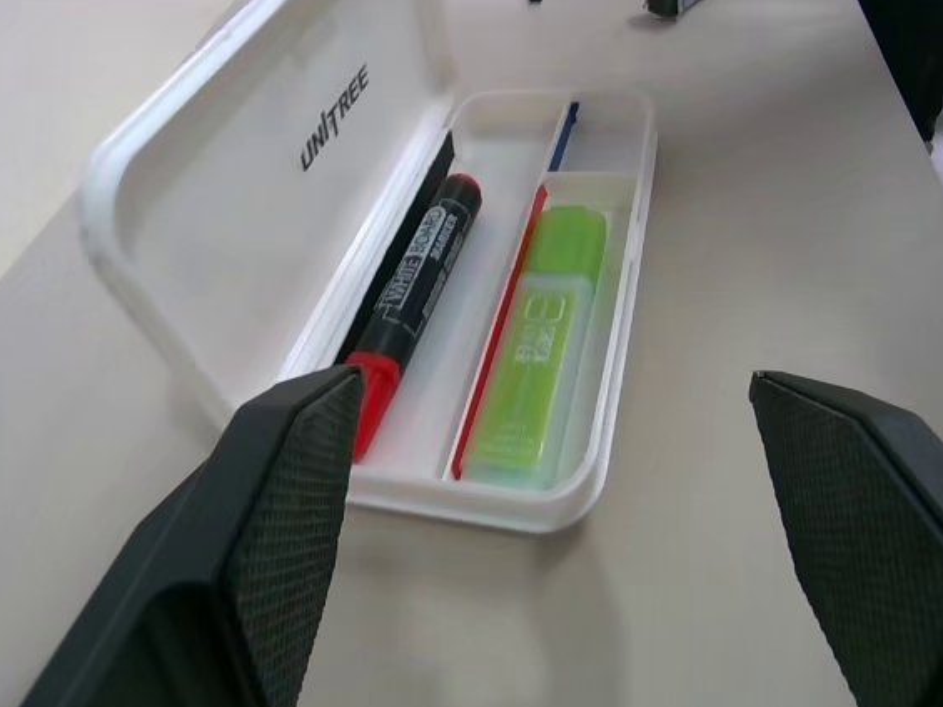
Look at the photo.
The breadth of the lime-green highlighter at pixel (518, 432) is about 2.2 centimetres.
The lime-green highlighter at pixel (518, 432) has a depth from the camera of 16.2 centimetres.
